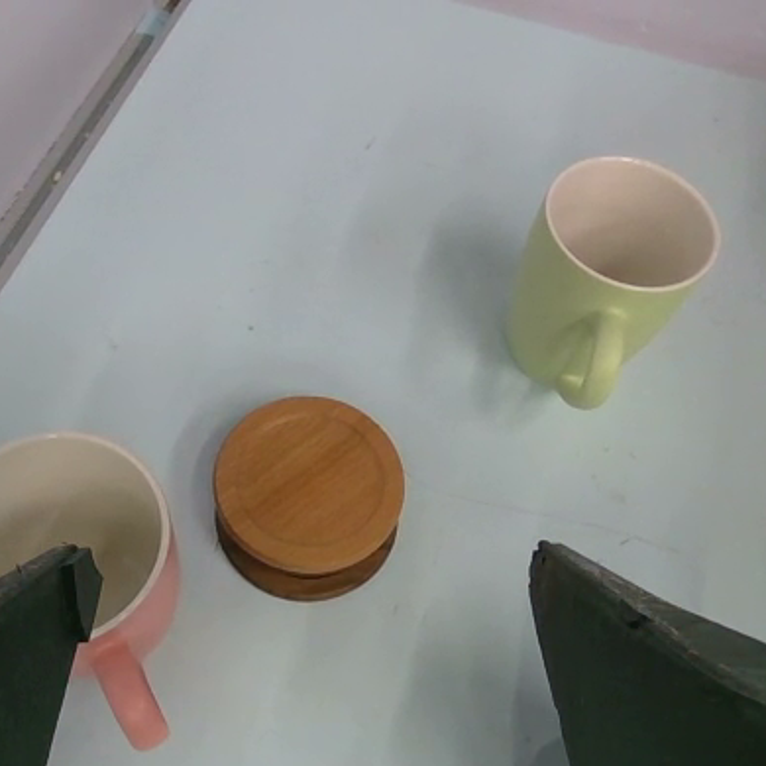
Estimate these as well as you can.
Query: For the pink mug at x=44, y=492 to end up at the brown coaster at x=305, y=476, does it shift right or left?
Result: right
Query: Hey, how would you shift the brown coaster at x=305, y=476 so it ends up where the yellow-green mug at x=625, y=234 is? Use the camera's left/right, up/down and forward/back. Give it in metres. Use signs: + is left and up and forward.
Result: -0.164, 0.124, 0.027
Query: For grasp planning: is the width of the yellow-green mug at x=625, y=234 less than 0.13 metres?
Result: yes
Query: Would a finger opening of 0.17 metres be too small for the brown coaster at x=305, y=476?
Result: no
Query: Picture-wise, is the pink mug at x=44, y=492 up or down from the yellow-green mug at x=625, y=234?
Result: down
